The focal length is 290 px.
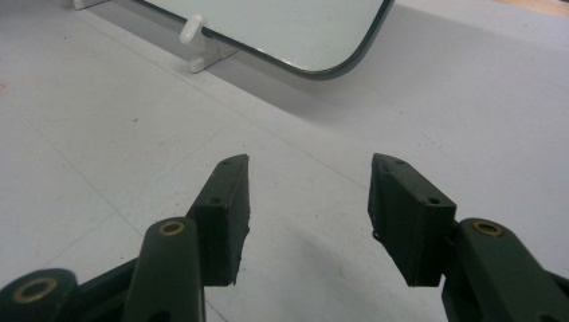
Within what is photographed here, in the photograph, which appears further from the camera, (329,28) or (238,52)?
(238,52)

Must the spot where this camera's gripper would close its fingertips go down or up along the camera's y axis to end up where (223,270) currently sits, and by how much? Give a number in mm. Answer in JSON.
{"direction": "down", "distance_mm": 21}

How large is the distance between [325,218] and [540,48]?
26.1 centimetres

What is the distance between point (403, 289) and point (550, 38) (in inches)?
11.31

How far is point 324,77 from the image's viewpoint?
17.5 cm

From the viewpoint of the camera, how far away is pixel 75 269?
0.433 ft

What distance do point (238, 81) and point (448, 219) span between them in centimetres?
18.2

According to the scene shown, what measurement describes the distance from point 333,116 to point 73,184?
0.526 feet

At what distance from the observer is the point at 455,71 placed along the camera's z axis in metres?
0.23

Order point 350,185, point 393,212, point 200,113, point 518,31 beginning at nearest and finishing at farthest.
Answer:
point 393,212, point 350,185, point 200,113, point 518,31

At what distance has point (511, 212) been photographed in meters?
0.15

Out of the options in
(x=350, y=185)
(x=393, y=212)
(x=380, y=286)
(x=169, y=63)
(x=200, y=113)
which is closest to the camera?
(x=393, y=212)

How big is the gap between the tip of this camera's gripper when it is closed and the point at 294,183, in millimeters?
51

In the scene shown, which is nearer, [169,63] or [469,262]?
[469,262]

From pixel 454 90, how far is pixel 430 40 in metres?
0.07

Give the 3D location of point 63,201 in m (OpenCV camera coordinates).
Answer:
(-0.117, 0.022, 0.154)

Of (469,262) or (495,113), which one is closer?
(469,262)

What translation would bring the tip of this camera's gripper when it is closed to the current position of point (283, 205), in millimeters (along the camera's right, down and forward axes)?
(-9, 17, 41)

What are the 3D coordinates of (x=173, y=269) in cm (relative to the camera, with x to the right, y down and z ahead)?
(-2.1, 2.0, 5.5)

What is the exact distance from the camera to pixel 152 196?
0.513 ft

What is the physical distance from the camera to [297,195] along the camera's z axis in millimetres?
158

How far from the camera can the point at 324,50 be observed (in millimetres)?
172

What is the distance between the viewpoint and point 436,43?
0.26 m

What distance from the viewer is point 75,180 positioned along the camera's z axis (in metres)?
0.16

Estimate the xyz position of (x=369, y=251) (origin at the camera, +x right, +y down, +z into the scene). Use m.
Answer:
(0.041, 0.043, 0.139)

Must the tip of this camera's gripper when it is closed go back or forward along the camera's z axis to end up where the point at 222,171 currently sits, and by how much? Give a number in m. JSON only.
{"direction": "back", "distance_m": 0.022}

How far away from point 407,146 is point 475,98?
7.9 cm
